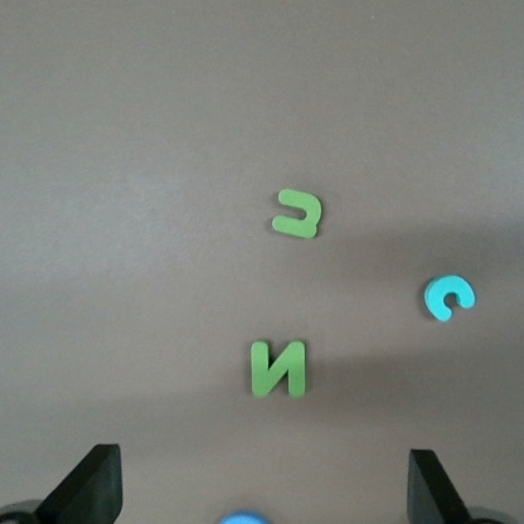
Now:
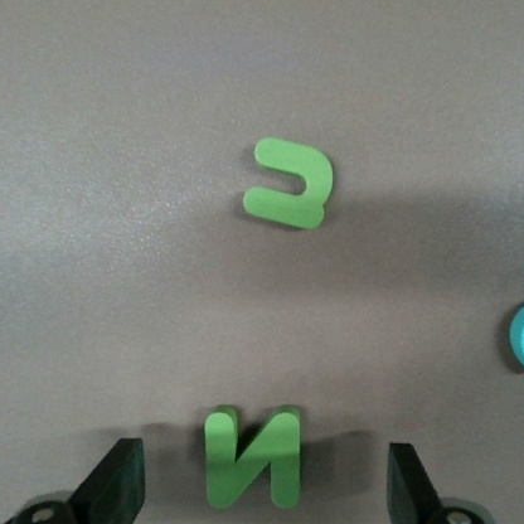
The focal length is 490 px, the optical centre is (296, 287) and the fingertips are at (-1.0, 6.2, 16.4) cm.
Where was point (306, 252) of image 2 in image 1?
[308, 251]
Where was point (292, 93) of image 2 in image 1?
[298, 164]
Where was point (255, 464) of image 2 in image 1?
[279, 372]
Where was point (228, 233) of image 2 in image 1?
[264, 240]
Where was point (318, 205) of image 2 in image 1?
[313, 225]
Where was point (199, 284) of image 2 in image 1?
[246, 270]
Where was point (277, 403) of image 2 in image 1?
[293, 338]
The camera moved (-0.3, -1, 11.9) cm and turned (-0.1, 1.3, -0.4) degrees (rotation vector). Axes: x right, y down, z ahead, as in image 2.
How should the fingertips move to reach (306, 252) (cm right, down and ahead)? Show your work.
Match in image 1: (308, 251)
Lens distortion: small
With the camera's turn undone = (308, 251) rotated by (0.1, -1.3, 0.4) degrees = (297, 250)
Shift in x = 297 - 306 = -9 px, too small to triangulate
Depth by eye: about 15.3 cm
Right of the camera = (x - centre x) * depth / focal length = (306 - 296) * 15.3 / 490 = 0.3 cm
Down from the camera = (y - centre y) * depth / focal length = (252 - 287) * 15.3 / 490 = -1.1 cm
From the fingertips = (right, down, depth) - fingertips = (0.3, -1.1, 15.3) - (-1.0, 6.2, 16.4) = (1.3, -7.3, -1.1) cm
Between the fingers? no
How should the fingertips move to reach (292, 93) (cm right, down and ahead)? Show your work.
Match in image 1: (298, 164)
Lens distortion: small
With the camera's turn undone = (298, 164) rotated by (0.1, -1.3, 0.4) degrees = (288, 163)
Shift in y = 163 - 93 = 70 px
Pixels from centre = 163 - 287 = -124 px
Depth = (focal length * move down - pixels from centre * move ahead) / shift = (490 * (-1) - (-124) * 11.9) / 70 = (-490 - (-1475.6)) / 70 = 985.6 / 70 = 14.1 cm
Right of the camera = (x - centre x) * depth / focal length = (292 - 296) * 14.1 / 490 = -0.1 cm
Down from the camera = (y - centre y) * depth / focal length = (93 - 287) * 14.1 / 490 = -5.6 cm
From the fingertips = (right, down, depth) - fingertips = (-0.1, -5.6, 14.1) - (-1.0, 6.2, 16.4) = (0.9, -11.8, -2.3) cm
Between the fingers? no
